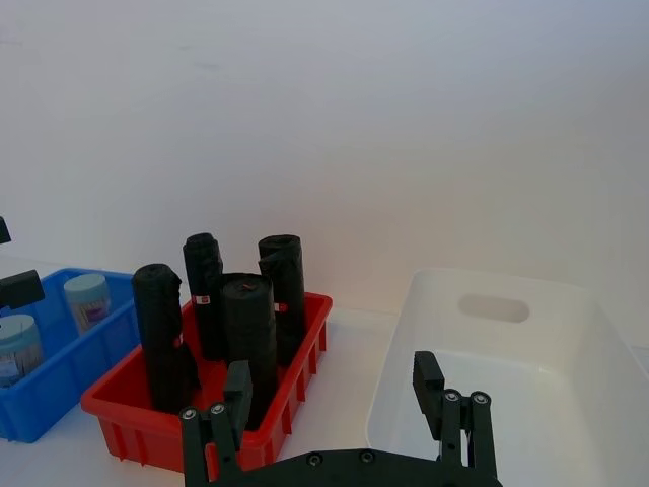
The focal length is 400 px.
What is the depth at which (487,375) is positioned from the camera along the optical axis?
462 mm

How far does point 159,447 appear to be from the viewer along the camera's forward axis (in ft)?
1.159

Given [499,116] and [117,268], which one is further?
[117,268]

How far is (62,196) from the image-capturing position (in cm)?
70.4

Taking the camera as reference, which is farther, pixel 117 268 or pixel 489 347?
pixel 117 268

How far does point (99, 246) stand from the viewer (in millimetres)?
724

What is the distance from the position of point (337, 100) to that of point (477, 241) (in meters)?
0.259

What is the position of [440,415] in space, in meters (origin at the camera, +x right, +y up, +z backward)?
(0.040, -0.058, -0.134)

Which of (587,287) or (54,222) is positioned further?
(54,222)

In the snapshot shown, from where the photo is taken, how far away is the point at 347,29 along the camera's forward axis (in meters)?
0.477

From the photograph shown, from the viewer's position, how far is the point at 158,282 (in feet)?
1.178

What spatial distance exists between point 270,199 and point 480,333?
1.108 feet

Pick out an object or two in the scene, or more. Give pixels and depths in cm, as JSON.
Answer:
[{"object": "back jar", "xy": [87, 298], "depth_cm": 51.4}]

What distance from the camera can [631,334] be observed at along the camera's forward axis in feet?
1.685

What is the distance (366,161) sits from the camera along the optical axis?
1.735ft

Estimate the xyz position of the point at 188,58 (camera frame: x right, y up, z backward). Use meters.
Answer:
(-0.186, 0.256, -0.547)

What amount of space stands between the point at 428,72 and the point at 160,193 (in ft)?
1.443

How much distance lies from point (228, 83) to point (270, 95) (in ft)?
0.207
